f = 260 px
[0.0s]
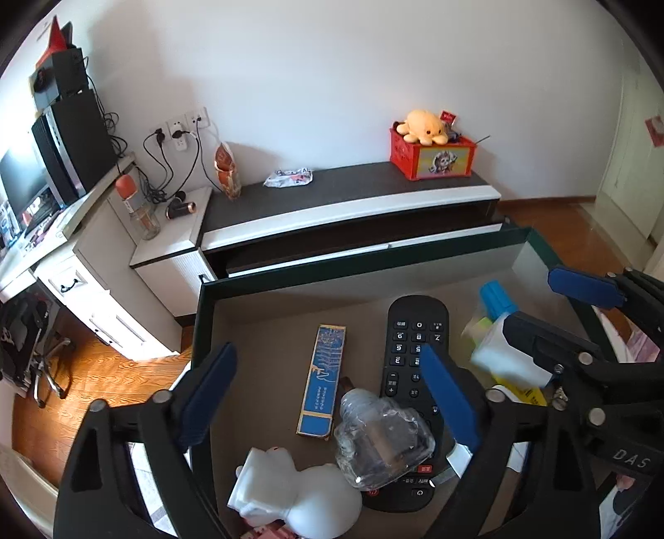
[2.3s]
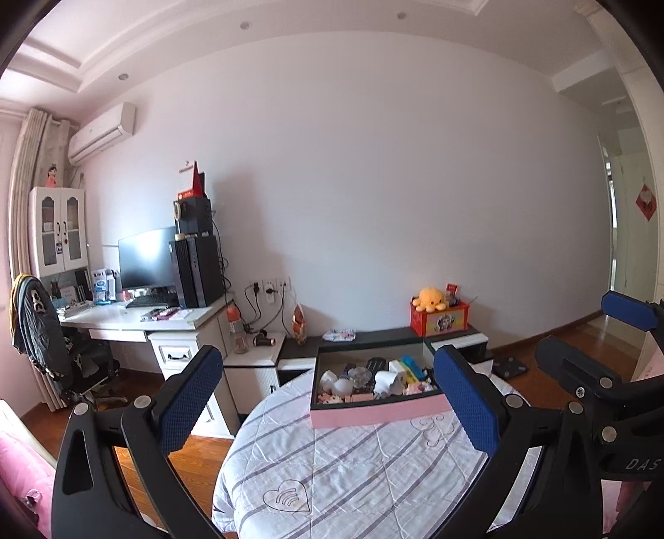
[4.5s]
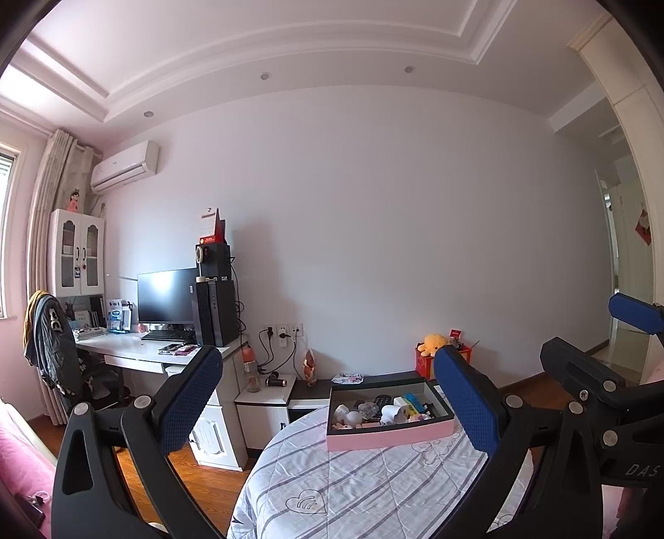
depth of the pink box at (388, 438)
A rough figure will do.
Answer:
45 centimetres.
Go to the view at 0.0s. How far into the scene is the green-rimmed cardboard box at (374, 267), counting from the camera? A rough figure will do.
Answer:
18 centimetres.
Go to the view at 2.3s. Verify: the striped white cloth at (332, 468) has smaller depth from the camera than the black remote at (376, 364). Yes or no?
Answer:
Yes.
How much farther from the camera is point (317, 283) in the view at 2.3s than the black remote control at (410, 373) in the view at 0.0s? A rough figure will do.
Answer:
140 centimetres.
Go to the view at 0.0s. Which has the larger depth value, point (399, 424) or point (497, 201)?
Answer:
Point (497, 201).
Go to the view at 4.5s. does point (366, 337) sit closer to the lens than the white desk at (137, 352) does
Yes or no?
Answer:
No.
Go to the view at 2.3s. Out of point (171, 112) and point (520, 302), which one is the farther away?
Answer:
Point (520, 302).
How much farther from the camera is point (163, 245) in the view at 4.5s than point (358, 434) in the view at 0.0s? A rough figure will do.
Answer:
156 centimetres.
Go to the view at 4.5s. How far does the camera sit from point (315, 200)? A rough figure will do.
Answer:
164 centimetres.
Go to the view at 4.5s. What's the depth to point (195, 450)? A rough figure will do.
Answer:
107 centimetres.
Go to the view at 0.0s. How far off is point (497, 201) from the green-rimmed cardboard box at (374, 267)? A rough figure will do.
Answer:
102 centimetres.
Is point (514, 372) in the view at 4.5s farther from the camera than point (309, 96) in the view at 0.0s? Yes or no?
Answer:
Yes.
